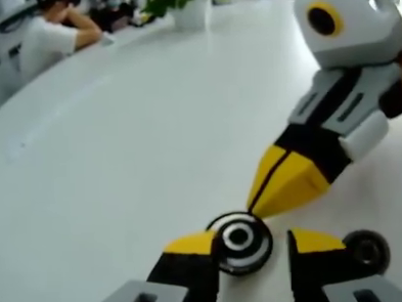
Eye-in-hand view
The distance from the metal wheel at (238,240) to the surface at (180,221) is 60 millimeters.
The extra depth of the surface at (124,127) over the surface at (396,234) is 181 millimeters.
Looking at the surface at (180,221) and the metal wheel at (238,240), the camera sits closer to the metal wheel at (238,240).
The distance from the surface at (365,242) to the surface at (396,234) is 51 millimeters.
